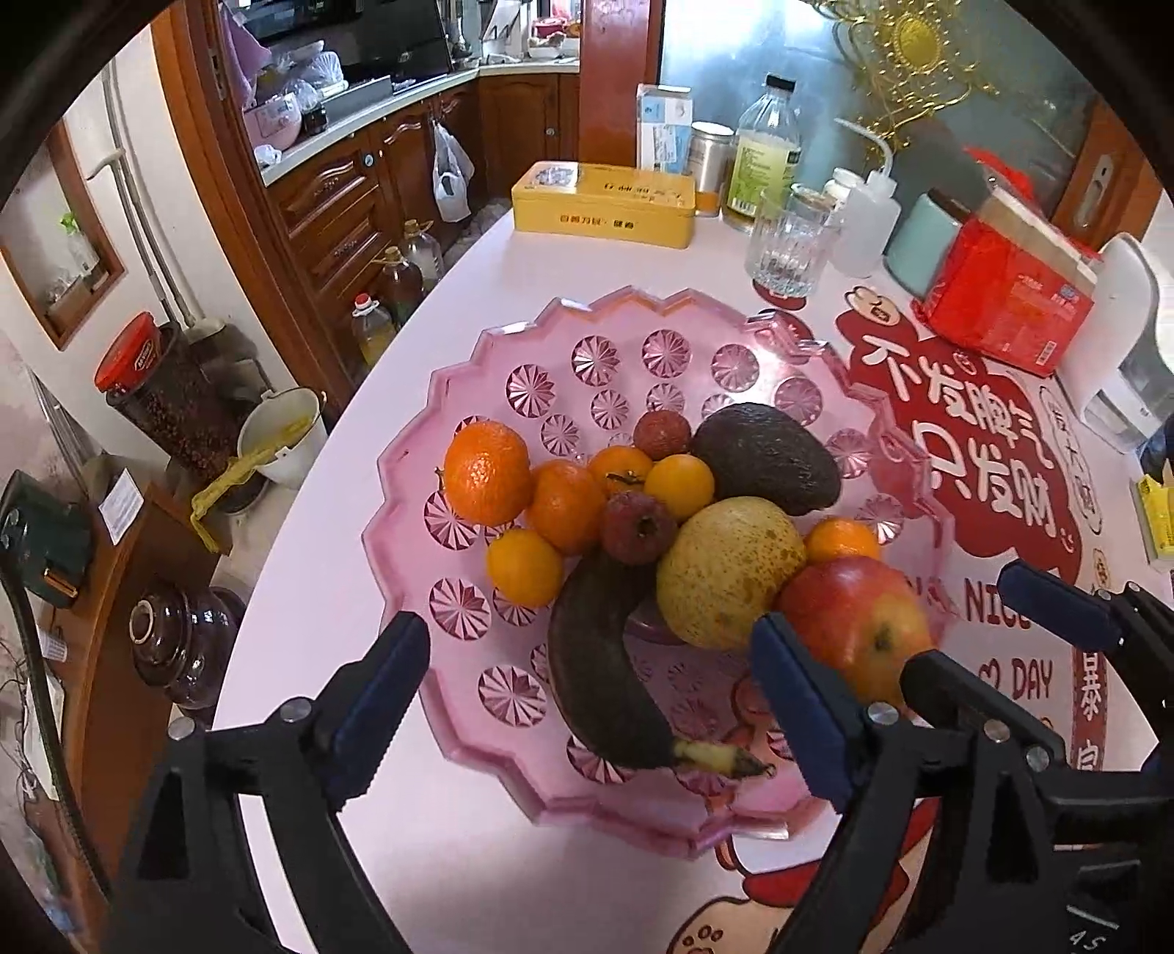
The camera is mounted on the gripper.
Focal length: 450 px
Estimate the yellow fruit located at (523, 564)'s real width, not how big it looks in the image. [inches] 1.4 inches
Work out how far the yellow fruit located at (523, 564) is from the camera's viewpoint. [inches] 7.3 inches
dist the pink tray located at (572, 379) to the yellow fruit located at (523, 564)? [inches] 4.5 inches
